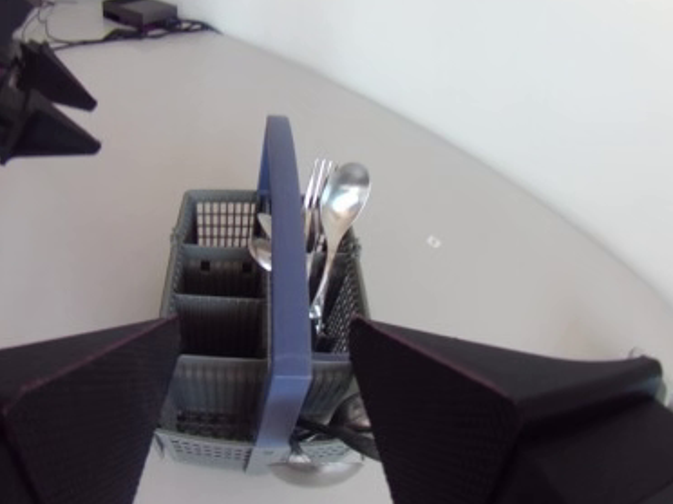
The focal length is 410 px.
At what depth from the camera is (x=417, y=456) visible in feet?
0.270

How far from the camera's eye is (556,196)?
0.680 meters

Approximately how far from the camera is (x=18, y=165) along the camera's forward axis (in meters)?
0.474

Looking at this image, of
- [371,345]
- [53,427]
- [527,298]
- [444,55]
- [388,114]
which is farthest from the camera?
[388,114]

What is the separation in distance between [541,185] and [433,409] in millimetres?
727

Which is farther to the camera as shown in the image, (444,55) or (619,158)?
(444,55)

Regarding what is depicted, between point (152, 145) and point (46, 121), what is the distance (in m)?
0.369

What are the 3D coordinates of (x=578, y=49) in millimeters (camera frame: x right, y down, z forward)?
(405, -307, 521)

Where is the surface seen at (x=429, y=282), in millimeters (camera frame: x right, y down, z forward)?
(116, 39, 502)

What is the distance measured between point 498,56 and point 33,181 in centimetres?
76.6

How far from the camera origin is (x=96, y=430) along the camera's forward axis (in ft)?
0.188

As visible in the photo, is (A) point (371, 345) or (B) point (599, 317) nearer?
(A) point (371, 345)

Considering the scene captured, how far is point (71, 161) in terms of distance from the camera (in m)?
0.504

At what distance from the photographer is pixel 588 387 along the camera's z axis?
5.3 centimetres

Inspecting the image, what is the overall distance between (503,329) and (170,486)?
15.86 inches

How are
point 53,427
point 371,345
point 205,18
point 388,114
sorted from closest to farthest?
point 53,427 < point 371,345 < point 388,114 < point 205,18

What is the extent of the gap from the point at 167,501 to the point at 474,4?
0.790 meters

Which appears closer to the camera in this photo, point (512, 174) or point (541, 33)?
point (541, 33)

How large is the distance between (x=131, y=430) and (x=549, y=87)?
28.52 inches

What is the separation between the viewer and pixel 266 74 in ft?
2.601

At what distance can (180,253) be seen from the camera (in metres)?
0.310

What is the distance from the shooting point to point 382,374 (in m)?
0.100

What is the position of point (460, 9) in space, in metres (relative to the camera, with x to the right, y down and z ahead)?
(0.231, -0.407, 0.600)
